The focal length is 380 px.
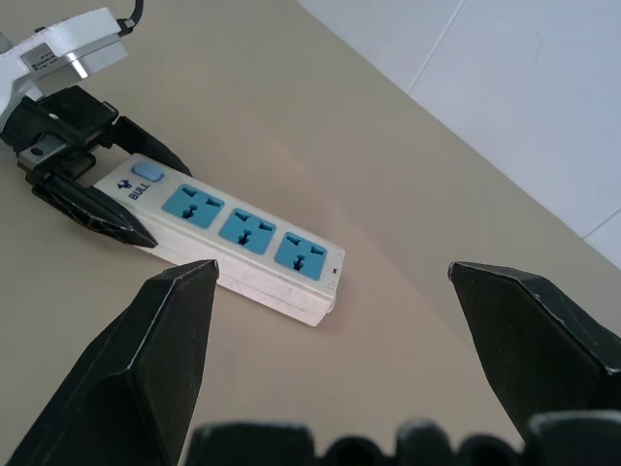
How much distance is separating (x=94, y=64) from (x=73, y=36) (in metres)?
0.019

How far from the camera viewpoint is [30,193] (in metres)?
0.278

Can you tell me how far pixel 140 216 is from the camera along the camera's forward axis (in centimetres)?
25.7

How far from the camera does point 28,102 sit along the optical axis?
21.9 cm

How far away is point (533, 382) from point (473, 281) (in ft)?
0.084

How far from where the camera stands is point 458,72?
562 mm

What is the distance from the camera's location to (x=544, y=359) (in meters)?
0.068

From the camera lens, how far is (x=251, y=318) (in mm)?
280

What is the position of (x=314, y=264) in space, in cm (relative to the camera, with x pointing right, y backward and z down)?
(0.7, -28.4, 2.5)

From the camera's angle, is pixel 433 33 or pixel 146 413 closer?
pixel 146 413

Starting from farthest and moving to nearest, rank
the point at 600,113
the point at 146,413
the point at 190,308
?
the point at 600,113
the point at 190,308
the point at 146,413

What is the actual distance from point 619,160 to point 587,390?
54.4 cm

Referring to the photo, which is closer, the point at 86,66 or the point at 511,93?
the point at 86,66

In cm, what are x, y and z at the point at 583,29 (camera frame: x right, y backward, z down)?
(32.8, -44.7, -23.6)

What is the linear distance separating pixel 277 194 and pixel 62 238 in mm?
183

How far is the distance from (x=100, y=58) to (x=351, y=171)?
0.286m

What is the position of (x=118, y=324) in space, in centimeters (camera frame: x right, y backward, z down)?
(-3.2, -6.6, 1.6)

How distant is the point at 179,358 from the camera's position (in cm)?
7.5

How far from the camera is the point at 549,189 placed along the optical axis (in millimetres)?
531

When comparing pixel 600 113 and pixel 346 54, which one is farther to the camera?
pixel 346 54

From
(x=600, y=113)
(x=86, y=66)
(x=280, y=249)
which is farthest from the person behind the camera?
(x=600, y=113)

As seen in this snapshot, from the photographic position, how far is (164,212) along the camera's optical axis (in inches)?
10.33

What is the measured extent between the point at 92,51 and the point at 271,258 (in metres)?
0.163
